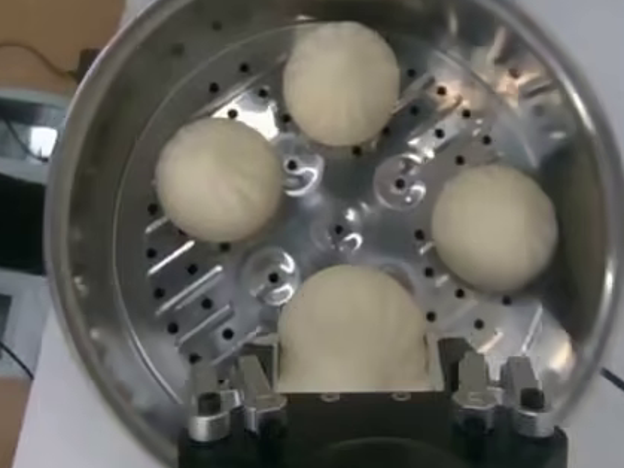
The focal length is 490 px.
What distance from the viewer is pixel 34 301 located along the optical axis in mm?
948

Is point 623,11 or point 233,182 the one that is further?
point 623,11

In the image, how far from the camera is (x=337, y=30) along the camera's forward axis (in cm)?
30.2

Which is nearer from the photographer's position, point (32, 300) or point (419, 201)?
point (419, 201)

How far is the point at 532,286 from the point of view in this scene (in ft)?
0.979

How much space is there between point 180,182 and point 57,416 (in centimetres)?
28.8

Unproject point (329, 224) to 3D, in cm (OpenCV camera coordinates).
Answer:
(1.2, -0.6, 32.1)

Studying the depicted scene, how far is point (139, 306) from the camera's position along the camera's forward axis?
30.7cm

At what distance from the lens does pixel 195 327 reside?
0.309 meters

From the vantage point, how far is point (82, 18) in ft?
4.310

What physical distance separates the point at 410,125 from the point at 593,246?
138 mm

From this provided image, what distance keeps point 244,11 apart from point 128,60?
81mm

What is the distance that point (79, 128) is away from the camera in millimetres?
256

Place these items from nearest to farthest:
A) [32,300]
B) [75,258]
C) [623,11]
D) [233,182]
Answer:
[75,258] < [233,182] < [623,11] < [32,300]

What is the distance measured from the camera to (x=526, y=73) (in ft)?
0.940

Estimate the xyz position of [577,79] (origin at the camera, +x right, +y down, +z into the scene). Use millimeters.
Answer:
(147, -85, 265)

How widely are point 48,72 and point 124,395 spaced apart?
4.283 feet

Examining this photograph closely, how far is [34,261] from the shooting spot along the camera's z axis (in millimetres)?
940

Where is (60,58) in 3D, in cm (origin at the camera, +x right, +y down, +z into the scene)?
(-65.4, -45.5, 129.4)

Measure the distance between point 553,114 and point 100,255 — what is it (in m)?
0.278

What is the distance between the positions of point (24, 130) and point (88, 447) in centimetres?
85.6

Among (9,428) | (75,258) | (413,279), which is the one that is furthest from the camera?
(9,428)

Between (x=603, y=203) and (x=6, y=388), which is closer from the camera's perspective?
(x=603, y=203)
